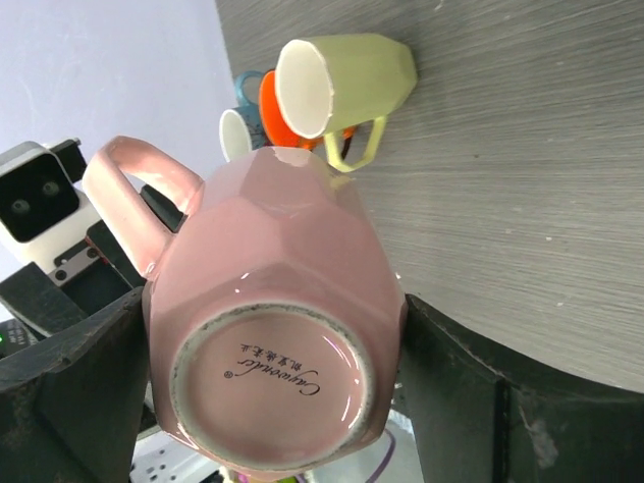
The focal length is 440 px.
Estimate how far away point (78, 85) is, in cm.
68.0
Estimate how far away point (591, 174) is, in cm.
30.8
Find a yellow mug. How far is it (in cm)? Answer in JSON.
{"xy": [346, 74], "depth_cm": 35.0}
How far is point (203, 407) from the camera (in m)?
0.102
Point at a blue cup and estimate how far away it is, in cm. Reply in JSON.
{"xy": [242, 128], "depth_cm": 52.3}
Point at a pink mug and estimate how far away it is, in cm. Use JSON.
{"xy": [274, 309], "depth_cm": 9.4}
